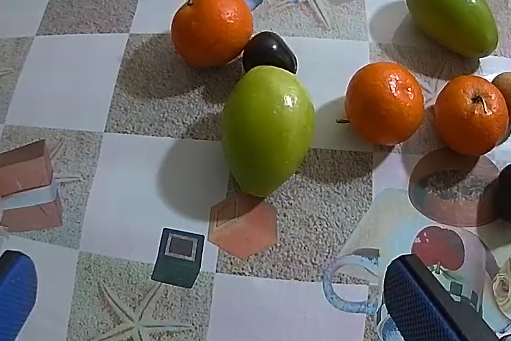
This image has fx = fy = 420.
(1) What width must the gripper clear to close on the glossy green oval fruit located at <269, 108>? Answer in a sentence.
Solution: The real width of the glossy green oval fruit located at <269, 108> is roughly 1.4 in.
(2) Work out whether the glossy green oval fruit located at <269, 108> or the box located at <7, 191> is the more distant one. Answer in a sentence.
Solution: Comparing how far the glossy green oval fruit located at <269, 108> and the box located at <7, 191> are from the camera, the farther is the box.
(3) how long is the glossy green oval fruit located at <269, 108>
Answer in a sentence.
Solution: The overall length of the glossy green oval fruit located at <269, 108> works out to 2.1 in.
